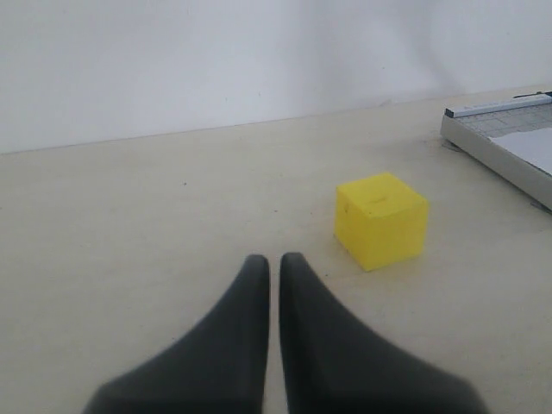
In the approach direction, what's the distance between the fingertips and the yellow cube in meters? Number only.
0.227
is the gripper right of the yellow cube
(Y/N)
N.
